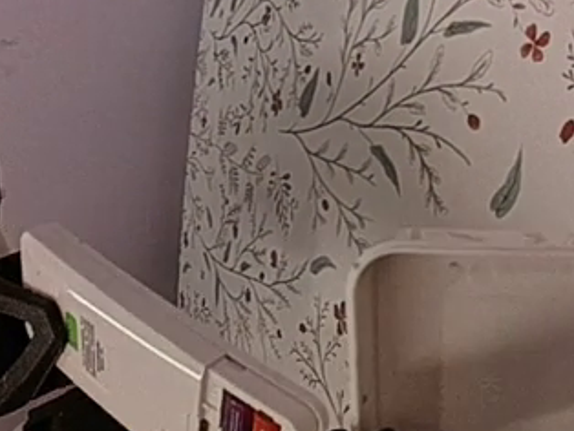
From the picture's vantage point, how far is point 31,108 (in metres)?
0.62

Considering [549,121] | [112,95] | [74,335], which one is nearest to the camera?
[549,121]

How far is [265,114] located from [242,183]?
0.210 ft

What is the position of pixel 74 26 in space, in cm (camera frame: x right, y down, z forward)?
(-23.1, -19.5, 62.1)

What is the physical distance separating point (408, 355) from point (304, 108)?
0.29m

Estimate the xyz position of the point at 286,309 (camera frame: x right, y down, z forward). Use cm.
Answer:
(-0.1, 6.0, 39.4)

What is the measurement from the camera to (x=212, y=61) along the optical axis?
57.2cm

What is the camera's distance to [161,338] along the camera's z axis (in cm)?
18.6

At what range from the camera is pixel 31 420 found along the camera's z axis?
18.06 inches

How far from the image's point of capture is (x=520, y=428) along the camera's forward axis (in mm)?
90

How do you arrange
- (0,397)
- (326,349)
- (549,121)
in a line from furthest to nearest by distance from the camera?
(326,349) → (0,397) → (549,121)

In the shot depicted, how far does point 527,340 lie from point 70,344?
182mm

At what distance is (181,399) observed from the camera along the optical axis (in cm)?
18.6

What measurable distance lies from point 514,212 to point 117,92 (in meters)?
0.53

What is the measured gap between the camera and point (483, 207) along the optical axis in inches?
8.94

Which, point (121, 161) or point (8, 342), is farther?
point (121, 161)

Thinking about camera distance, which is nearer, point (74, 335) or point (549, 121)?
point (549, 121)

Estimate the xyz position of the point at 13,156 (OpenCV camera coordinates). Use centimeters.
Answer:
(-28.9, -5.6, 61.7)

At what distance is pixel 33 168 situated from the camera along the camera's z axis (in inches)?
24.70

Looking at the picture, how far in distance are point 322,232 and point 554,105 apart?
6.94 inches

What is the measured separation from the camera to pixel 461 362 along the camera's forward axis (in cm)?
9.2

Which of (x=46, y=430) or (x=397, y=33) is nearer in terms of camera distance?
(x=397, y=33)

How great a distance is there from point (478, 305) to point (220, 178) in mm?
452
